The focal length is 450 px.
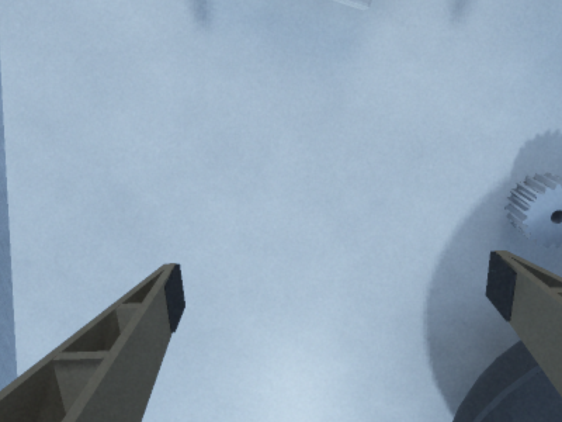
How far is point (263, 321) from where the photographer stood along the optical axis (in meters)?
0.24

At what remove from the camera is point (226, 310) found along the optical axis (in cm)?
24.1

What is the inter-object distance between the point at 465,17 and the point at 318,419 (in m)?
0.22

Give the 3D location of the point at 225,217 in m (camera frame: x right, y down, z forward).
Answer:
(-0.027, 0.003, 0.222)

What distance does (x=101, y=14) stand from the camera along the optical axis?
19.2 centimetres

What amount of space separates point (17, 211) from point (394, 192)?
187mm

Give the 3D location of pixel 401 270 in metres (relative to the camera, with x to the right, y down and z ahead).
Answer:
(0.061, 0.030, 0.229)

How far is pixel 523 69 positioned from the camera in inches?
7.59

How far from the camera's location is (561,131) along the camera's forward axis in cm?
20.1

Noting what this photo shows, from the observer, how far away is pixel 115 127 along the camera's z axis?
20.9 cm

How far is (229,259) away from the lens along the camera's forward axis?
23.0 centimetres

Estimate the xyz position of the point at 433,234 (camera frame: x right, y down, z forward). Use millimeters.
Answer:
(75, 11, 221)

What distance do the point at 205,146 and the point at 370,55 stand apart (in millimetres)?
85

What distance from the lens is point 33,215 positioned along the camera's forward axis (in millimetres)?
226

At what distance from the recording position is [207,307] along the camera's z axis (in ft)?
0.79
